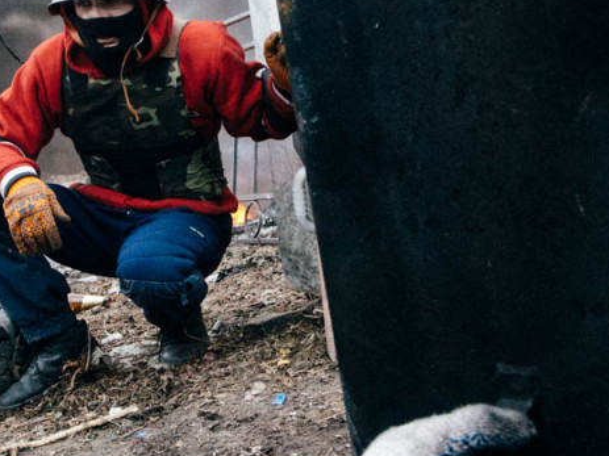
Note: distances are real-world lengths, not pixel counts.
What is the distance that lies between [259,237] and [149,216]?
2.43m

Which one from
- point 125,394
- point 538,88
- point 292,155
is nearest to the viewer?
point 538,88

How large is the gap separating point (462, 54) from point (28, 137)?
8.70ft

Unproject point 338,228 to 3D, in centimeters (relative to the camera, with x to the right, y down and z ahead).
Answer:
(4, 0, 116)

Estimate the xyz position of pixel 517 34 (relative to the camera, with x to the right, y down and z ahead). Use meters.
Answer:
(0.24, -0.22, 0.99)

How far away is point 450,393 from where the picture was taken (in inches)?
45.3

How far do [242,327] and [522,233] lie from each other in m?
2.85

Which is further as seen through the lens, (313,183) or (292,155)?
(292,155)

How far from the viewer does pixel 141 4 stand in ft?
10.4

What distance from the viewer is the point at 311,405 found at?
2875 millimetres

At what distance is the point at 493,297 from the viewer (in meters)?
1.08

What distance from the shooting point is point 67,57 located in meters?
3.33

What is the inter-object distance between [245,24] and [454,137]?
7300mm

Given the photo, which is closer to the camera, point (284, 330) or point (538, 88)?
point (538, 88)

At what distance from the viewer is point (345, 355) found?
121 centimetres

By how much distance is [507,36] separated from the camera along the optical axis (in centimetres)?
99

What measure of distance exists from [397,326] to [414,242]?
4.8 inches

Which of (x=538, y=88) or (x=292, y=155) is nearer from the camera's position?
(x=538, y=88)

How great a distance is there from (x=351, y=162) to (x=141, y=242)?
7.42 ft

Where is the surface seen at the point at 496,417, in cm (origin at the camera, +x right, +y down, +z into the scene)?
(22, 22, 107)

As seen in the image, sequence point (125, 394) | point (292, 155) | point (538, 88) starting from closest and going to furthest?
point (538, 88) < point (125, 394) < point (292, 155)

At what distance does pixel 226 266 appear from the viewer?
5.15 m

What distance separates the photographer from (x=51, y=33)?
9756 mm
